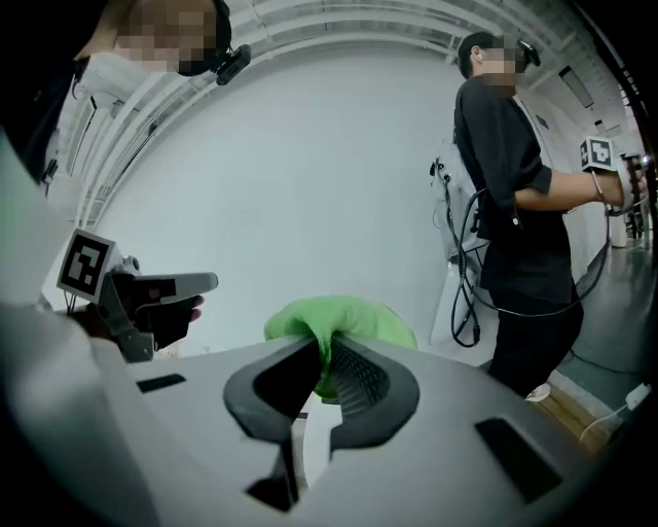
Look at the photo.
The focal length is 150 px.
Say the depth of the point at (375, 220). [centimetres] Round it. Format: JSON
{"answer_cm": 70}
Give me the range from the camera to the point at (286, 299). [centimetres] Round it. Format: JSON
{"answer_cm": 76}
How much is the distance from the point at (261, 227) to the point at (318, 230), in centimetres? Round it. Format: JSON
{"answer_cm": 30}
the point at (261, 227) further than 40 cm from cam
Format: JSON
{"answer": true}
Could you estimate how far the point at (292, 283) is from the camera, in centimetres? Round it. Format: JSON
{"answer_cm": 76}
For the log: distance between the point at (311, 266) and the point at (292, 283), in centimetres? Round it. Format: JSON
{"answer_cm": 13}
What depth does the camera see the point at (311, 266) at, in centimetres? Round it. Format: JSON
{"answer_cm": 74}
